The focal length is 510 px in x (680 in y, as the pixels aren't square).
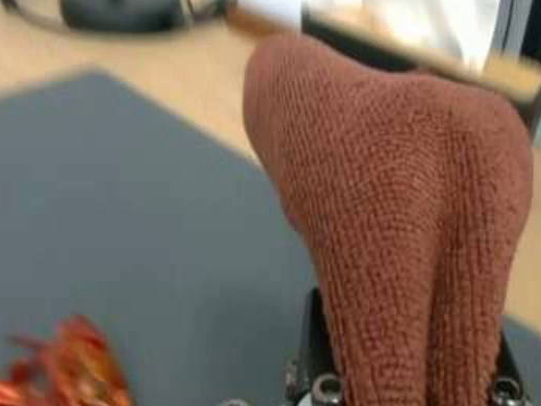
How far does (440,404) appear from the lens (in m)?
0.09

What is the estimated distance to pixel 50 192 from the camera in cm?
40.2

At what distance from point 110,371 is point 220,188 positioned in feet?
0.56

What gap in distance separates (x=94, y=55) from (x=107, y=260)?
30.2 centimetres

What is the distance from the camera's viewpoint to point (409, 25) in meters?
0.47

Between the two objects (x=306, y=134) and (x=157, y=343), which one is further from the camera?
(x=157, y=343)

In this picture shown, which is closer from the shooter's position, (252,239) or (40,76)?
(252,239)

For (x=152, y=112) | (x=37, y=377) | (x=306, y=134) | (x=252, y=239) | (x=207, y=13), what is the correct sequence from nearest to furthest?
(x=306, y=134) → (x=37, y=377) → (x=252, y=239) → (x=152, y=112) → (x=207, y=13)

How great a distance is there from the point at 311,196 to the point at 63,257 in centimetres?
27.3

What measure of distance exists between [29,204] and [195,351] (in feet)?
0.55

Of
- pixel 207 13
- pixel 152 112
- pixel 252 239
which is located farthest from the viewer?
pixel 207 13

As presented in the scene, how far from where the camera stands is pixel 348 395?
0.308ft

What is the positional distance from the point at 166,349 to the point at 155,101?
0.884 feet

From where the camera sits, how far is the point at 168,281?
33.7 cm

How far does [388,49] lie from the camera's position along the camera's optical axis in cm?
45.7

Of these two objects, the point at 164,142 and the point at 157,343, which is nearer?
the point at 157,343

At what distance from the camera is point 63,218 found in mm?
380

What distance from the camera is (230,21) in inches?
27.99

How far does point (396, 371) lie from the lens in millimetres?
92

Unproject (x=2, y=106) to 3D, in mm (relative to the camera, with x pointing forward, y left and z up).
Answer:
(494, 233, 62)

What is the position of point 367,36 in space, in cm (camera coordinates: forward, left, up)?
(46.9, -9.1, 11.4)

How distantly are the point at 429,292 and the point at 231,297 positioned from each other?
9.43 inches

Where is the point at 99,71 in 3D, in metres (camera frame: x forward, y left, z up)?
(0.566, 0.173, 0.100)
